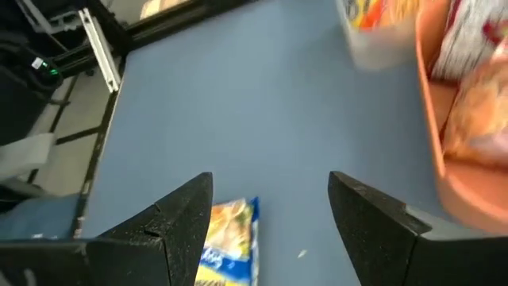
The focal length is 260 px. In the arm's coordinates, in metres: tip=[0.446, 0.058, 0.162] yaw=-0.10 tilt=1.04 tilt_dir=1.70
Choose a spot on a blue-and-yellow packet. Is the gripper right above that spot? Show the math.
Blue-and-yellow packet: pixel (223, 239)
Where the gripper would land: (329, 261)
Gap right in the image ≈ -0.087 m
Gap up in the image ≈ 0.018 m
Image right, in the arm's axes = (cos(yaw), sin(yaw)) = (cos(-0.10), sin(-0.10)) = (0.995, -0.100)
Image up, in the arm's axes = (-sin(yaw), cos(yaw)) = (0.100, 0.995)
Move = gap right × image right + gap up × image up = -0.087 × (0.995, -0.100) + 0.018 × (0.100, 0.995) = (-0.085, 0.027) m
Target = tip + move = (0.446, 0.058) + (-0.085, 0.027) = (0.361, 0.085) m
Distance to move = √((-0.085)² + 0.027²) = 0.089 m
Lined up (within 0.02 m)? 0.089 ≥ 0.02, so no
